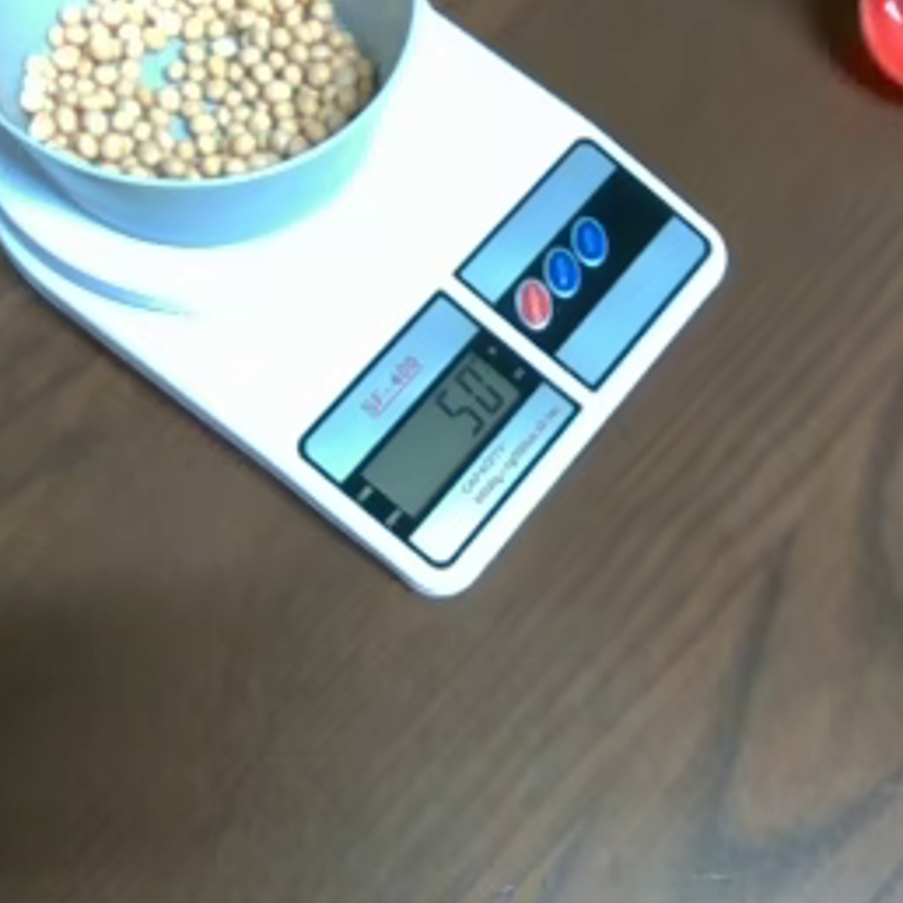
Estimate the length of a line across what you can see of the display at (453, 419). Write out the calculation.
Actual size ≈ 5.2 cm
Opposite edges: (386, 498), (496, 371)
Apparent size = √((496 - 386)² + (498 - 371)²) = 168 px
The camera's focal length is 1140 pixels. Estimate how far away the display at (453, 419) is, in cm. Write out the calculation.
Depth = focal length × actual size / apparent size = 1140 × 5.2 / 168 = 35.3 cm
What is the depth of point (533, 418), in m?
0.339
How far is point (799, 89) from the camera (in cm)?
40.5
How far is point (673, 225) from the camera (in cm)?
36.2
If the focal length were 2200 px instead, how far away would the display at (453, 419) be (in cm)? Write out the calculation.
Depth = focal length × actual size / apparent size = 2200 × 5.2 / 168 = 68.1 cm
